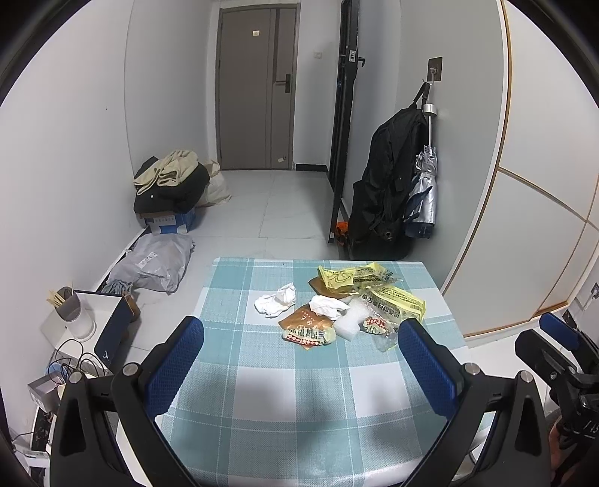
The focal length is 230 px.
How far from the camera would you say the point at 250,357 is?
0.277 metres

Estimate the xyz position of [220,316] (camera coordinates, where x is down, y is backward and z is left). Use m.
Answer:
(0.091, -0.327, 0.118)

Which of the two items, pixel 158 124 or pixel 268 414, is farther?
pixel 158 124

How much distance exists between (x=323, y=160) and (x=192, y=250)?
1794 millimetres

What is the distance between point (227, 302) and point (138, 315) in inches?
27.84

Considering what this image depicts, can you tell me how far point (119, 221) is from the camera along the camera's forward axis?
921 millimetres

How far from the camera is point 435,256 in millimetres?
486

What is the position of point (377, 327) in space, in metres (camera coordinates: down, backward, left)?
(0.103, -0.310, -0.113)

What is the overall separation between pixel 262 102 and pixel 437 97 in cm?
208.4

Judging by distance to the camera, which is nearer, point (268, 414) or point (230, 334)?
point (268, 414)

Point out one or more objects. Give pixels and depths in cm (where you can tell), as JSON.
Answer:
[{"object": "black backpack", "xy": [381, 187], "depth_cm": 51.1}, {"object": "desk", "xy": [261, 393], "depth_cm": 23.8}, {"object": "folded silver umbrella", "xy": [425, 194], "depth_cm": 45.1}, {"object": "clear wrapper", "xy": [381, 329]}, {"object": "brown snack wrapper", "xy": [302, 318], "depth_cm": 33.0}]

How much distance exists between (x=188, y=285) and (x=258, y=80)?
209.2cm

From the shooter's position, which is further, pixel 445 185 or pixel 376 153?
pixel 376 153

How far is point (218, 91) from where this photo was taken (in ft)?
6.054

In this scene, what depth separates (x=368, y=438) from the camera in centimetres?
19.2

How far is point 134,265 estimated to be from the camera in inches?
32.25

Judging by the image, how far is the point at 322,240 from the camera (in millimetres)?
1288

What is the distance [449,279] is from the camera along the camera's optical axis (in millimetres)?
443
